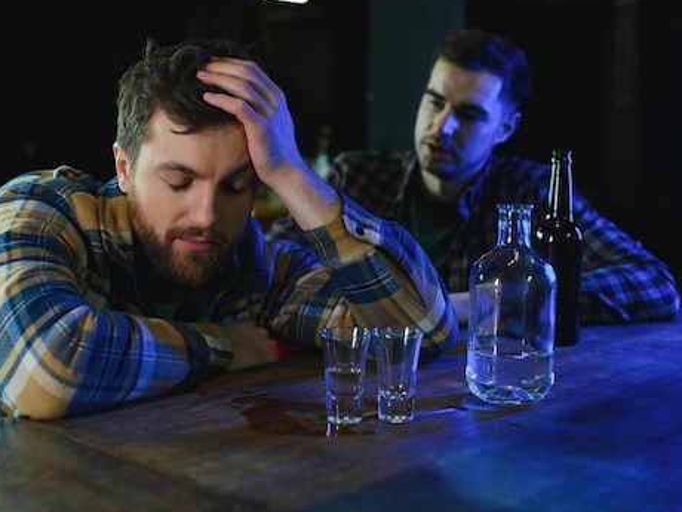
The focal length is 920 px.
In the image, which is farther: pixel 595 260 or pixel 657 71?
pixel 657 71

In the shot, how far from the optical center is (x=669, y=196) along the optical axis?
4666 millimetres

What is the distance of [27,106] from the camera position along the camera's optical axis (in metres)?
7.75

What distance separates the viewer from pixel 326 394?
49.6 inches

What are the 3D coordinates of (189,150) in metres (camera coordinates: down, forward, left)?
(-0.17, 1.48, 0.24)

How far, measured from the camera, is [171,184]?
59.2 inches

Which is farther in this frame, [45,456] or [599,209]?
[599,209]

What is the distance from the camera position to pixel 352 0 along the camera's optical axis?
631 cm

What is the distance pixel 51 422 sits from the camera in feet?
3.98

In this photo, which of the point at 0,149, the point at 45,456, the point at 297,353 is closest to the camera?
the point at 45,456

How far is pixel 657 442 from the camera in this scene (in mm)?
1138

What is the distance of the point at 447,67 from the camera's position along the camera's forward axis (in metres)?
2.64

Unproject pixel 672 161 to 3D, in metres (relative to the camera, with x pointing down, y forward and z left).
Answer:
(-0.48, 4.64, -1.67)

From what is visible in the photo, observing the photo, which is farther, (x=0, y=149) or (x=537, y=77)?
(x=0, y=149)

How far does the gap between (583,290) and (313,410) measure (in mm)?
927

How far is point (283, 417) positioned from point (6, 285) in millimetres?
437

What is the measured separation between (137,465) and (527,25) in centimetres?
430

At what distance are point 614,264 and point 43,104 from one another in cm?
651

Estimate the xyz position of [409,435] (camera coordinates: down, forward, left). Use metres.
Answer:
(0.23, 1.16, -0.09)

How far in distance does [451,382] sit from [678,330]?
72 centimetres

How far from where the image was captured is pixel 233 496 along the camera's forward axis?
92 centimetres

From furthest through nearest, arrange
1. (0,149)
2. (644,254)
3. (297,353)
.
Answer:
(0,149) > (644,254) > (297,353)

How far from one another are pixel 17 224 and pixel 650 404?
0.97m
